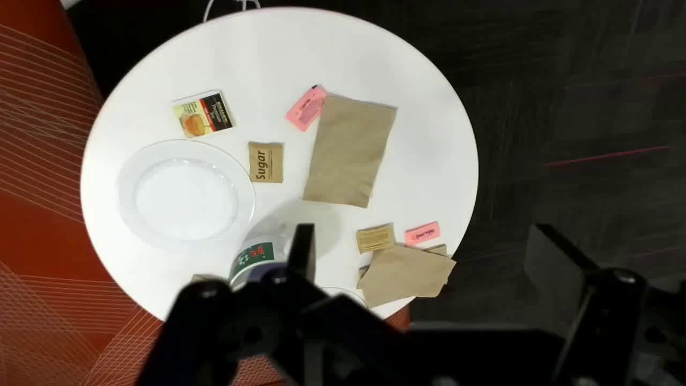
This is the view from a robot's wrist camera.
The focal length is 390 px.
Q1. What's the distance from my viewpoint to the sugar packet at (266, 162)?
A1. 562 millimetres

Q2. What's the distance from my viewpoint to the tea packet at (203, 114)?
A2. 513 millimetres

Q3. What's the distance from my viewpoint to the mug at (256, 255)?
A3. 562 millimetres

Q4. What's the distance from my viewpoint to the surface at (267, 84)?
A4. 512 millimetres

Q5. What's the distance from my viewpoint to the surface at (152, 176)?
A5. 536 millimetres

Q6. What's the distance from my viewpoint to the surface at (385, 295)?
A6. 730 millimetres

